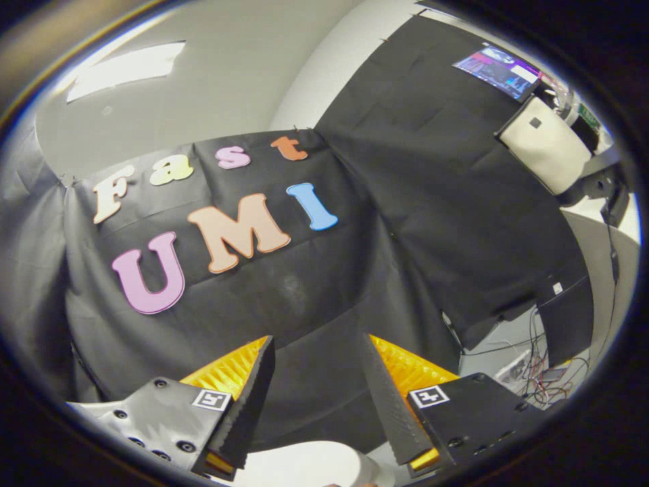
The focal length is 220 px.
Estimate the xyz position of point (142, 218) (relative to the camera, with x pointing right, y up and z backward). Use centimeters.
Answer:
(-74.9, 13.2, -68.5)

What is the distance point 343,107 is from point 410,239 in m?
1.16

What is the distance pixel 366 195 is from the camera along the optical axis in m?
1.23

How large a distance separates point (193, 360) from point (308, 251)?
0.63m

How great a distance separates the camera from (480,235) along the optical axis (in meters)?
0.86

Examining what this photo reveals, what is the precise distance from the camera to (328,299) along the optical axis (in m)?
0.80

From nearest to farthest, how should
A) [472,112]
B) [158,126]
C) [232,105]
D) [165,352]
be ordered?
[165,352]
[472,112]
[158,126]
[232,105]

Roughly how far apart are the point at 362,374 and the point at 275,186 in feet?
3.25

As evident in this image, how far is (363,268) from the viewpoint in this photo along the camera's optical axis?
0.94 meters

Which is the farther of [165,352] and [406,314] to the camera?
[406,314]

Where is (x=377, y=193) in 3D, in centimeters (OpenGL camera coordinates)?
(29.8, 32.2, -119.5)

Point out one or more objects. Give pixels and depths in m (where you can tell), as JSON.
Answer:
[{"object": "monitor", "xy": [499, 67]}, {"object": "square coded tag", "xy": [211, 399]}, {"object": "pale bag", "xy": [543, 145]}, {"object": "ceiling", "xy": [208, 81]}, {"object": "black cloth wall", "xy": [425, 203], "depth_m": 1.027}]

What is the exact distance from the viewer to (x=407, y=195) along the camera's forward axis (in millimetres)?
1081

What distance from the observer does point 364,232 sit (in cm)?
105.1

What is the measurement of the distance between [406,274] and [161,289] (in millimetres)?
979

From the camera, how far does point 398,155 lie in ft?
3.50

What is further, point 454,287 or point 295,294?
point 454,287

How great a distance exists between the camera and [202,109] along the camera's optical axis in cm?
192.7
